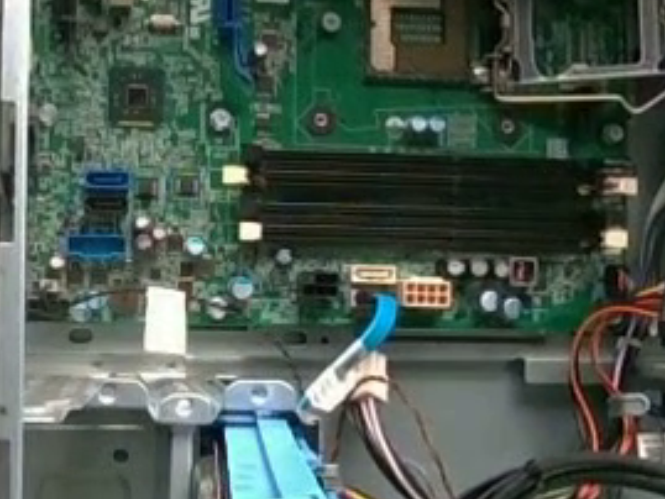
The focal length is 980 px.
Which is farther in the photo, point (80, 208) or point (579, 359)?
point (579, 359)

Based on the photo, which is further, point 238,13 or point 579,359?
point 579,359

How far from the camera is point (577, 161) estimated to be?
40.3cm

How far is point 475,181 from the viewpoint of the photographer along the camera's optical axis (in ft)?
1.294

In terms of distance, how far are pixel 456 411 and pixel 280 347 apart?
7.9cm

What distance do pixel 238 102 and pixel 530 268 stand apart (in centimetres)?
13.1

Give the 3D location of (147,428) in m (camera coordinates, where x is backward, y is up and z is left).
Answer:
(-0.380, -0.071, 0.073)

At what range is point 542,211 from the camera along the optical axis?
399mm

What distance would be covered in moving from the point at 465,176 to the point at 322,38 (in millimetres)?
78

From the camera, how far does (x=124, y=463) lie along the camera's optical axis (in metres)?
0.378

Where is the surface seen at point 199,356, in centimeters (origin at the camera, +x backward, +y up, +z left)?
(-37.9, -4.2, 5.3)

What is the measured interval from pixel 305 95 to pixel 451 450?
155 millimetres

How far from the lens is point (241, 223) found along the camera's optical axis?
14.70 inches

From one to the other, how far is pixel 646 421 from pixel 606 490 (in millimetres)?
39

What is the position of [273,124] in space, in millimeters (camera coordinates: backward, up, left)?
(-383, 48, 24)

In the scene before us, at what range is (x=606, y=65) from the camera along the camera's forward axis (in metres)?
0.398

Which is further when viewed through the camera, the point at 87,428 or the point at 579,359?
the point at 579,359

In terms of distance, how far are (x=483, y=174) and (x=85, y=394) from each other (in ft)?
0.688

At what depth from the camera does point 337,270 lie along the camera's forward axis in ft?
1.255

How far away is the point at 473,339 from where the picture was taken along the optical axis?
0.406m

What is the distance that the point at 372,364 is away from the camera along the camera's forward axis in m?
0.386
